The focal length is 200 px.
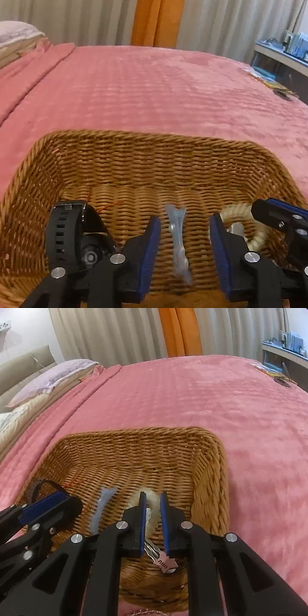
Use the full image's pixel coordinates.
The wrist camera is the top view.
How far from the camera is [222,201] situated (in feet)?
0.722

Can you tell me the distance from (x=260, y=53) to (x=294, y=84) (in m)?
0.497

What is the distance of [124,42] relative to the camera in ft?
5.200

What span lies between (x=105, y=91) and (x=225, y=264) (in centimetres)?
46.5

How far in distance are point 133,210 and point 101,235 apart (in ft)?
0.197

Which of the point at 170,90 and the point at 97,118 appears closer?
the point at 97,118

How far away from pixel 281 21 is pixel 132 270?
2553 mm

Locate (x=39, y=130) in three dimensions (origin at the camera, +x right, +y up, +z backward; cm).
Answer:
(-20.6, 4.4, -31.3)

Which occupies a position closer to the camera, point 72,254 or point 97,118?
point 72,254

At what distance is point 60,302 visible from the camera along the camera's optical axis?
49mm

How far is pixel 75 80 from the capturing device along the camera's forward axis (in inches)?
20.65

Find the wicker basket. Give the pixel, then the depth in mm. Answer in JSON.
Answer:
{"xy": [23, 180], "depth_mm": 156}

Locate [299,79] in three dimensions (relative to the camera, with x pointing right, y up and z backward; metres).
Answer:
(1.420, 0.801, -1.525)

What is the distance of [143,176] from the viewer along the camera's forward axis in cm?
23.0

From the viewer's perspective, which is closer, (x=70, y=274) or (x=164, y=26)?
(x=70, y=274)

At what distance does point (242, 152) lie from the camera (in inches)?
9.02

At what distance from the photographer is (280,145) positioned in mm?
355

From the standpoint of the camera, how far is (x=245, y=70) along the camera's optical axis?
977mm
